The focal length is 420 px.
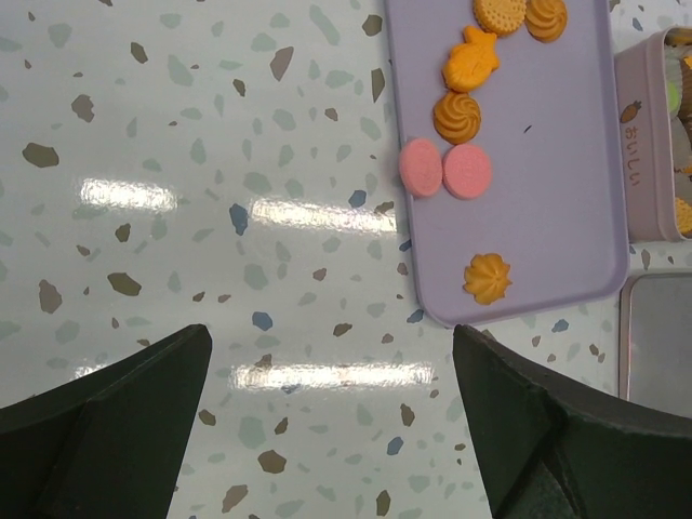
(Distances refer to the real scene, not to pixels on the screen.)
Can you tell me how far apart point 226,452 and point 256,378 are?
2.14 inches

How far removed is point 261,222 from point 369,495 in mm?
226

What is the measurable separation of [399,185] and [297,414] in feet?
0.62

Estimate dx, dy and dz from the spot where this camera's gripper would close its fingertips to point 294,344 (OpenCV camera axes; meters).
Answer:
(-0.034, 0.035, 0.158)

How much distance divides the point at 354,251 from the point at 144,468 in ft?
0.77

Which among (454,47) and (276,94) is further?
(454,47)

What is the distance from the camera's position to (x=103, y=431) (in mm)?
83

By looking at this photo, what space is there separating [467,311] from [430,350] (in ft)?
0.15

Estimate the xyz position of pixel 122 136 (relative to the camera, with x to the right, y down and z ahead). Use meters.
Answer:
(-0.149, -0.081, 0.270)

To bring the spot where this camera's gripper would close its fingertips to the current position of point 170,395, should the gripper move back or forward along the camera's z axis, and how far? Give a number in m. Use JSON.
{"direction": "back", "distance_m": 0.034}

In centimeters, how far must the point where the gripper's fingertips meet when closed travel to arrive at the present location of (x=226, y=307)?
16.4

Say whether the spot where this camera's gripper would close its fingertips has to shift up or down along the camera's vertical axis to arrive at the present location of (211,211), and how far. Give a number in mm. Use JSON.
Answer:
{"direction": "up", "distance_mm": 60}

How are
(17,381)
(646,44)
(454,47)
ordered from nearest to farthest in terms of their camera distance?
(17,381) < (454,47) < (646,44)

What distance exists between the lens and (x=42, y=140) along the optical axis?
256 millimetres

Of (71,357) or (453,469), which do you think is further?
(453,469)

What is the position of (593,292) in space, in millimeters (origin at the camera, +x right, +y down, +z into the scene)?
(227, 28, 395)

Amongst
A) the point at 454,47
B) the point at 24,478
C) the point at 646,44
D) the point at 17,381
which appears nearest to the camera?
the point at 24,478

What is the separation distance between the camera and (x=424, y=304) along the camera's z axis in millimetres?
329

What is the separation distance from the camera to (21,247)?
253 millimetres

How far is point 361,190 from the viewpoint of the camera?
0.32m

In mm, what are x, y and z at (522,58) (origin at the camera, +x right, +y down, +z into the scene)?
(148, -177, 363)

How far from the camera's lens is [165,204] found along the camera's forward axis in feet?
0.91

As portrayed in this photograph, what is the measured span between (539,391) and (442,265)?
0.26 metres

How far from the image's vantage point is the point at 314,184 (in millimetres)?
310

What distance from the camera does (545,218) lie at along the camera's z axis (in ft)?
1.23

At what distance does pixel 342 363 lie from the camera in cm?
31.8
